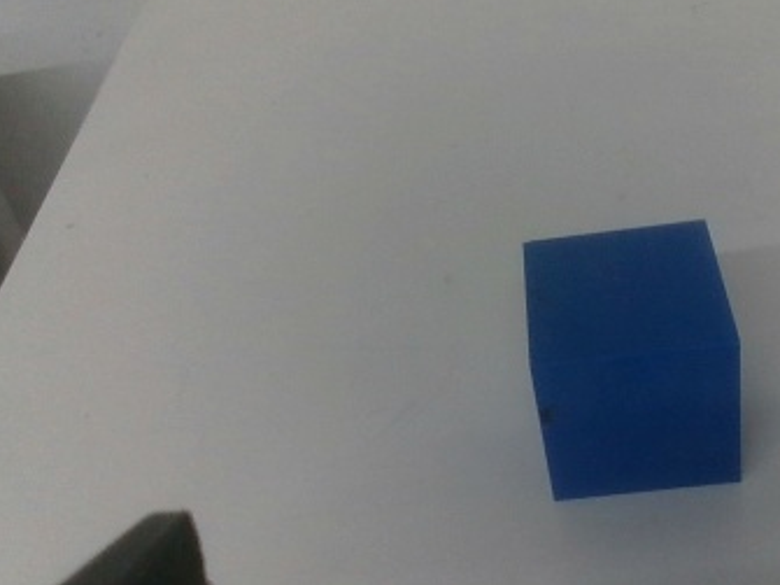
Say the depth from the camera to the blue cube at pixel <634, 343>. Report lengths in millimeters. Its depth is about 234 mm.
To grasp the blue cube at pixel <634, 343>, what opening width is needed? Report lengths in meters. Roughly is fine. 0.05 m, roughly.
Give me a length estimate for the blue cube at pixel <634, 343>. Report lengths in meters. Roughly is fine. Around 0.06 m, longest side.
